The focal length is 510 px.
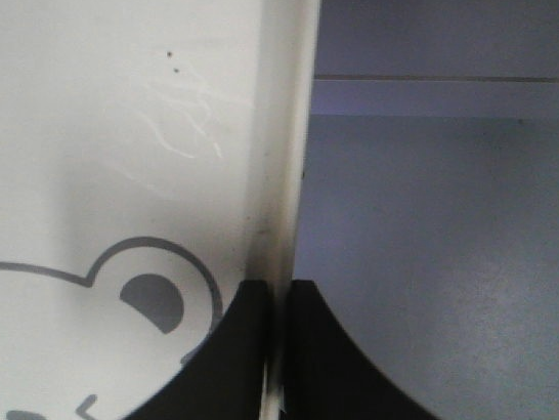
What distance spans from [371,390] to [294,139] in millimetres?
65

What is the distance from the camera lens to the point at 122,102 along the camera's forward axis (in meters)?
0.12

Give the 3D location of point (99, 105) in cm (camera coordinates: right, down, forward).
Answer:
(-4.4, -2.6, 12.4)

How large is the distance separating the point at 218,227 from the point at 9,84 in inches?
2.43

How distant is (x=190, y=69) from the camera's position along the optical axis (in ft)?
0.40

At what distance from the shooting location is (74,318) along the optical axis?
0.14 meters

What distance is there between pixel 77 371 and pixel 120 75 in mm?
80

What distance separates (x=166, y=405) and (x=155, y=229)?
0.07 meters

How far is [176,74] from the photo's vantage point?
12.2 cm

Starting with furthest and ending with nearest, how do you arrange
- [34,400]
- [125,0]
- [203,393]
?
1. [34,400]
2. [125,0]
3. [203,393]

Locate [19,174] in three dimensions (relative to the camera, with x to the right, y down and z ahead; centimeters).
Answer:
(-6.6, -0.9, 12.9)

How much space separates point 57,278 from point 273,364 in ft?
0.20

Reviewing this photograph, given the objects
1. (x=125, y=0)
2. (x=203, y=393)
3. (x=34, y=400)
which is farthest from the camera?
(x=34, y=400)

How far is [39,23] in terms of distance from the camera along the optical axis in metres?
0.12

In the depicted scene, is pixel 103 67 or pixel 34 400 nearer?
pixel 103 67

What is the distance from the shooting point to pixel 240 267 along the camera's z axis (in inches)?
5.22

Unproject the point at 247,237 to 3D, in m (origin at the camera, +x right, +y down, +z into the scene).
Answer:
(-0.008, 0.007, 0.131)

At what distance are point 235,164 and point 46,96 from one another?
0.05 meters

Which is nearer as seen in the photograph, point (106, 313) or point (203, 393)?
point (203, 393)

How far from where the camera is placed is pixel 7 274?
0.446 ft

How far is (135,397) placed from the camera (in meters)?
0.14

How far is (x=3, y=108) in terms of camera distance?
4.94 inches
